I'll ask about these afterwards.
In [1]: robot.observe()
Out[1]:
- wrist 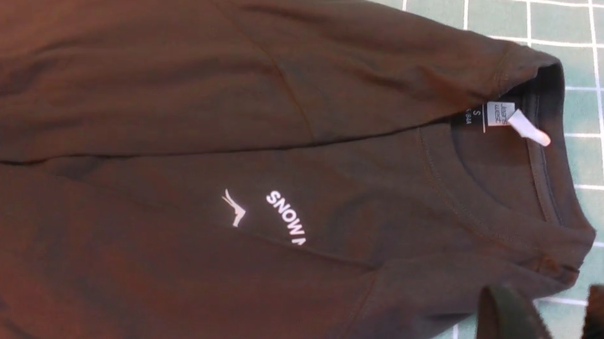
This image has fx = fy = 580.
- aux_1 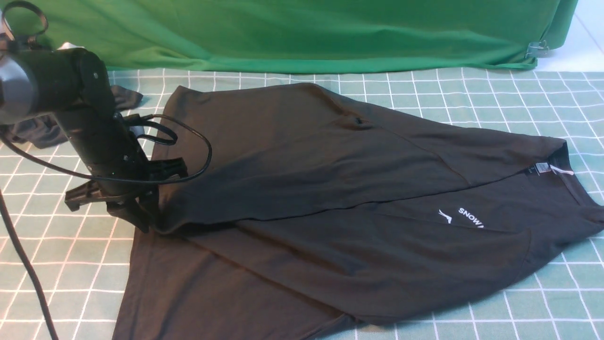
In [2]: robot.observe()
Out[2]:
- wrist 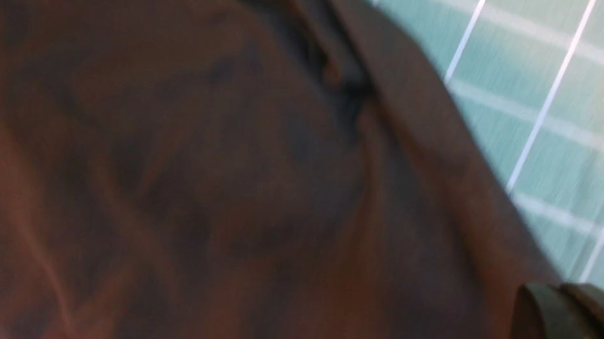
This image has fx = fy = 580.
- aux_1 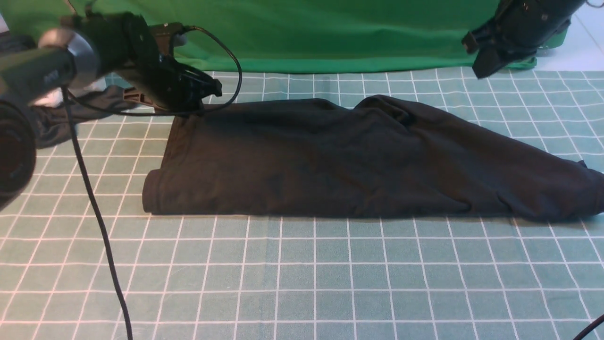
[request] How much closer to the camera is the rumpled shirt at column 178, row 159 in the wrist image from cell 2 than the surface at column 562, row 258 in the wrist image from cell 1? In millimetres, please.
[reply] 62 mm
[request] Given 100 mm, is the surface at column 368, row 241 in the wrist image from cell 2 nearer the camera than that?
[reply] no
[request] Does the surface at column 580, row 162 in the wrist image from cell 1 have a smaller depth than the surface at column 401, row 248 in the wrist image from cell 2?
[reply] no
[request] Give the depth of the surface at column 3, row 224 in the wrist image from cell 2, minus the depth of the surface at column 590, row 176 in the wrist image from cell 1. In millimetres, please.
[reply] -89 mm
